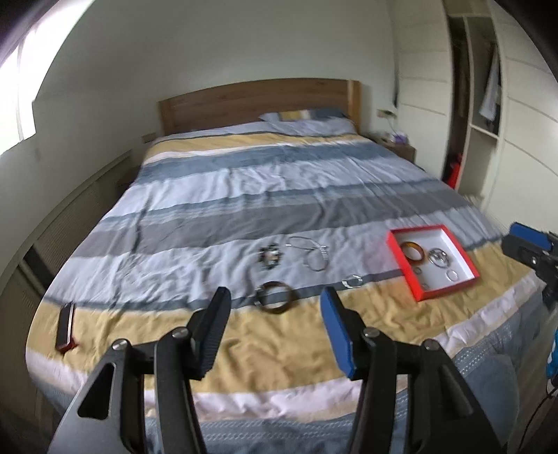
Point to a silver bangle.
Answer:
(438,258)

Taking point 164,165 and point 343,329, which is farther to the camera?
point 164,165

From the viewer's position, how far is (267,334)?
350 millimetres

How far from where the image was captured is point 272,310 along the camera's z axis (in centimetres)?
39.1

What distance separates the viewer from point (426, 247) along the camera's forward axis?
0.48 meters

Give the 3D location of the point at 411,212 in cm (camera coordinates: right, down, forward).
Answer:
(45.6, -7.9, 61.6)

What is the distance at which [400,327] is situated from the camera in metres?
0.33

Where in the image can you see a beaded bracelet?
(270, 257)

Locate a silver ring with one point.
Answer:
(352, 281)

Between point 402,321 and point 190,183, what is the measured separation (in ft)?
3.17

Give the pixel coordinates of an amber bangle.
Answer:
(412, 250)

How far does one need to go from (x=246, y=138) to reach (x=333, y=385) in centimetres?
148.3

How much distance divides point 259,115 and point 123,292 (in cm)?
174.5

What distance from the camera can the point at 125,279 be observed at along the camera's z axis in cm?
45.0

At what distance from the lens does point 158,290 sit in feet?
1.41

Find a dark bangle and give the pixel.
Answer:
(276,297)

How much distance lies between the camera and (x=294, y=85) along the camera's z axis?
5.057 ft

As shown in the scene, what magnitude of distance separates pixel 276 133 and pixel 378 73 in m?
1.34

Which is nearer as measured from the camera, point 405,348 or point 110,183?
point 405,348

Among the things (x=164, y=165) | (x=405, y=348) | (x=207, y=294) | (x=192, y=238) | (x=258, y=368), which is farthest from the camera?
(x=164, y=165)

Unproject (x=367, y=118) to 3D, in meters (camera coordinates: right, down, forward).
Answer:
(0.924, -1.191, 1.805)

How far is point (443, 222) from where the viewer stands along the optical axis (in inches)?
21.71

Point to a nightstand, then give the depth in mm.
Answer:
(398, 145), 1679 mm
